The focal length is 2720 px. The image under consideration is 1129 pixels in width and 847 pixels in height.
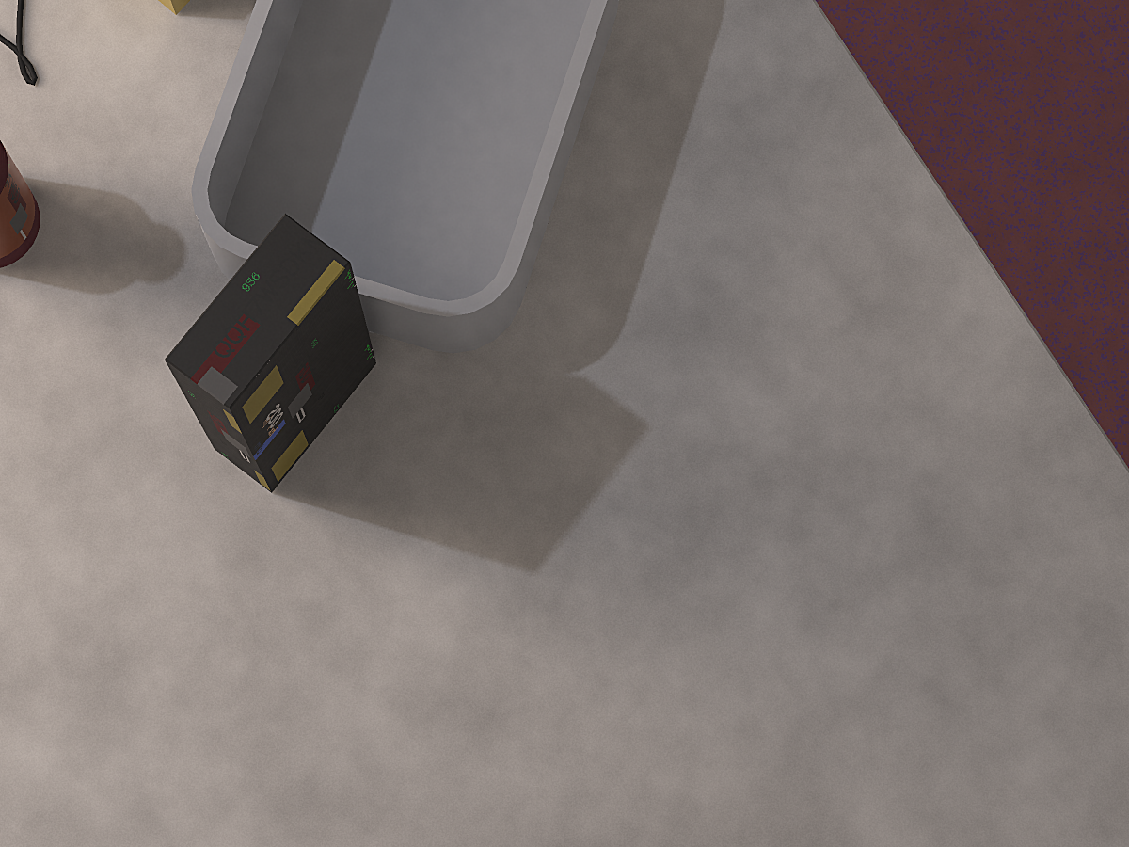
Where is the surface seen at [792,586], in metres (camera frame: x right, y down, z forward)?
(0.116, 0.083, 1.383)

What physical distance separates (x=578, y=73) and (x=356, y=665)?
0.319 m

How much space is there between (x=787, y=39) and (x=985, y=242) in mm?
974

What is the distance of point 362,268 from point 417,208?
43 millimetres

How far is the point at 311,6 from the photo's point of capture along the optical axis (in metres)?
1.451

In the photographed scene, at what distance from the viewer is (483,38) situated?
4.747 feet

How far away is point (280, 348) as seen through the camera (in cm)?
122.2

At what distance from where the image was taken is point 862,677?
1373 millimetres

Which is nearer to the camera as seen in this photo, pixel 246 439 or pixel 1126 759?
pixel 246 439

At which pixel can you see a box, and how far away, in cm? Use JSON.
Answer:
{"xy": [276, 353], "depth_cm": 122.0}

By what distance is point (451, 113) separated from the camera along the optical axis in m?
1.437

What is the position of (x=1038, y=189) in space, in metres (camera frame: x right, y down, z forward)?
(0.419, -0.207, 2.402)

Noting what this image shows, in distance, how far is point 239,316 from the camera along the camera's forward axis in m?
1.222

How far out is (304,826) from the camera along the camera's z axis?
1.355 meters

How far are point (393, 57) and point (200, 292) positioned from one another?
162 millimetres

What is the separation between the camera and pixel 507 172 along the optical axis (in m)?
1.430

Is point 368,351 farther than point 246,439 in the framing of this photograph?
Yes
